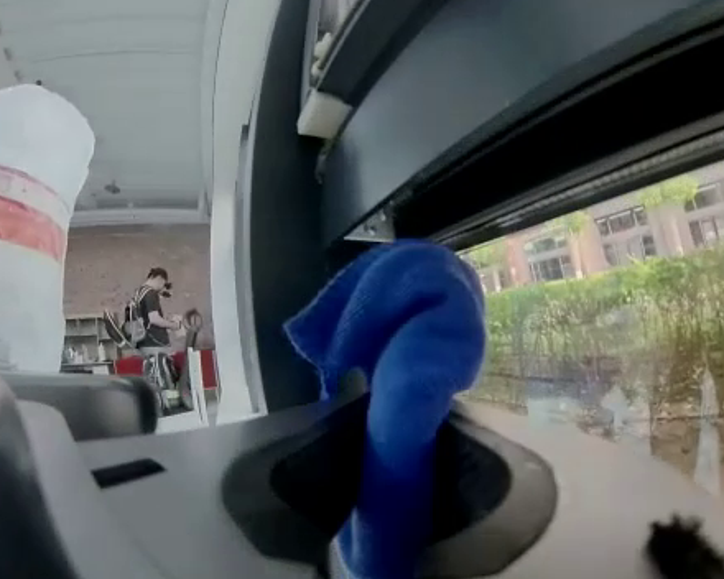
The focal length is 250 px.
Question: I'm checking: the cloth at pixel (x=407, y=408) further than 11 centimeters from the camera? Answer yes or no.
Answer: no

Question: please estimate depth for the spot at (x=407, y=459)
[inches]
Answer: 2.8

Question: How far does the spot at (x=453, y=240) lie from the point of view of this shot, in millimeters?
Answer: 152

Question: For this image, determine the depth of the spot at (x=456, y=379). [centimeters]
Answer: 7.5

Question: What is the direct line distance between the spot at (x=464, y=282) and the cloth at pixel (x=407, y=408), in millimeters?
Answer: 46

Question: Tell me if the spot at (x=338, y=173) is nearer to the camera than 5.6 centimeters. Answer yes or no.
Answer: no

